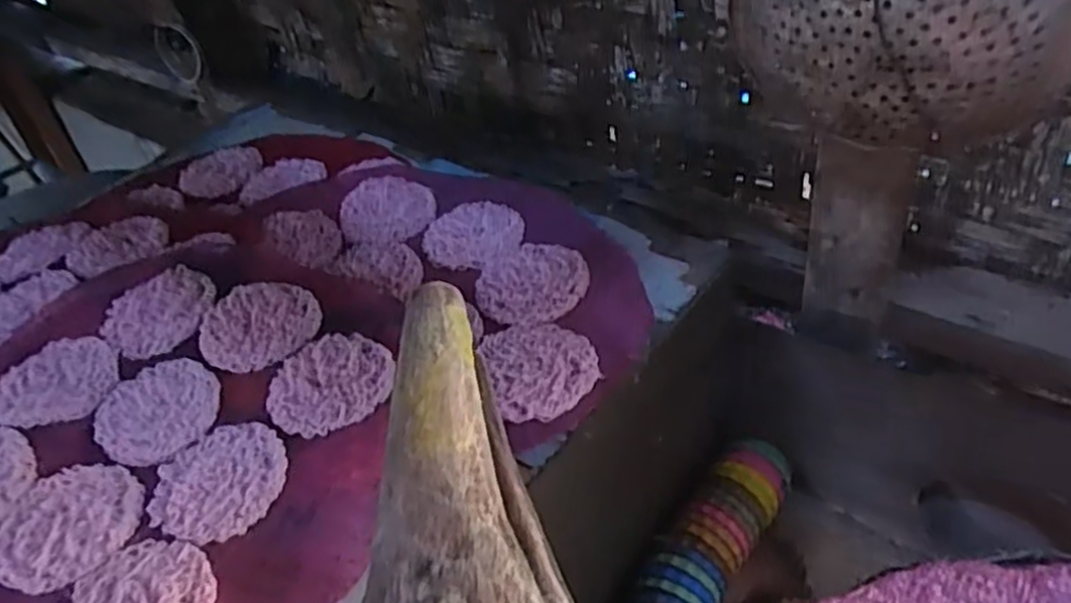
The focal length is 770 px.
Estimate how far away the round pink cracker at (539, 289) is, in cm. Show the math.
Opposite edges: (475, 284), (589, 284)
Actual size ≈ 8.2 cm
Size in pixels = 589 − 475 = 114 px
Distance from the camera = focal length × actual size / size in pixels = 770 × 8.2 / 114 = 55.4 cm
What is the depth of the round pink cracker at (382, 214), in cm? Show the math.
Opposite edges: (339, 209), (436, 209)
Actual size ≈ 8.0 cm
Size in pixels = 436 − 339 = 97 px
Distance from the camera = focal length × actual size / size in pixels = 770 × 8.0 / 97 = 63.5 cm
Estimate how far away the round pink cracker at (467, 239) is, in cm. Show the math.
Opposite edges: (431, 262), (516, 211)
Actual size ≈ 7.9 cm
Size in pixels = √((516 − 431)² + (262 − 211)²) = 99 px
Distance from the camera = focal length × actual size / size in pixels = 770 × 7.9 / 99 = 61.4 cm
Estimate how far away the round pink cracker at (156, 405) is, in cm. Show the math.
Opposite edges: (102, 448), (215, 375)
Actual size ≈ 8.8 cm
Size in pixels = √((215 − 102)² + (448 − 375)²) = 135 px
Distance from the camera = focal length × actual size / size in pixels = 770 × 8.8 / 135 = 50.2 cm
